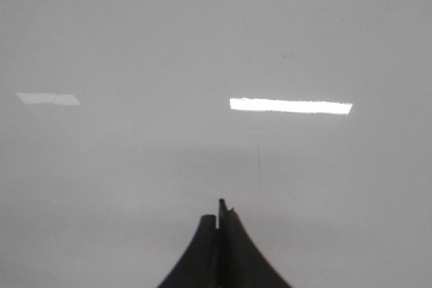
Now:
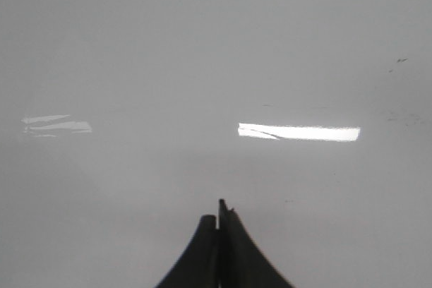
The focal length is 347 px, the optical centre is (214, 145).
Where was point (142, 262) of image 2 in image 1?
[115, 135]
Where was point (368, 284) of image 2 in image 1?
[376, 147]
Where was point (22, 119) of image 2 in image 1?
out of view
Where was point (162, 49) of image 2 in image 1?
out of view
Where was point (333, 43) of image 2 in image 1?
out of view
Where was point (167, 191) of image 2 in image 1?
[143, 50]
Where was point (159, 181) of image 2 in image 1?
[133, 38]
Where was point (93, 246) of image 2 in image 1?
[58, 119]
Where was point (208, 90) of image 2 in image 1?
out of view
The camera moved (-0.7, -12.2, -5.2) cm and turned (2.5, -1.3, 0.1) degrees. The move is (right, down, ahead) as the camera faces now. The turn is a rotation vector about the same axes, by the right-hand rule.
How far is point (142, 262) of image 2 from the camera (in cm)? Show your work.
Same point in image 1: (115, 135)
Lens distortion: small
Corrected for the turn = (115, 135) rotated by (-2.5, 1.3, -0.1) degrees = (123, 150)
Parallax in y = 150 - 262 = -112 px
Pixels from centre = 150 - 145 = 5 px
Depth = (focal length × move down - pixels from centre × move ahead) / parallax = (347 × (-12.2) - 5 × (-5.2)) / (-112) = (-4233.4 - (-26)) / (-112) = -4207.4 / (-112) = 37.6 cm
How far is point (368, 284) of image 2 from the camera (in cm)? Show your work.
Same point in image 1: (376, 147)
Lens distortion: small
Corrected for the turn = (376, 147) rotated by (-2.5, 1.3, -0.1) degrees = (386, 162)
Parallax in y = 162 - 284 = -122 px
Pixels from centre = 162 - 145 = 17 px
Depth = (focal length × move down - pixels from centre × move ahead) / parallax = (347 × (-12.2) - 17 × (-5.2)) / (-122) = (-4233.4 - (-88.4)) / (-122) = -4145 / (-122) = 34.0 cm
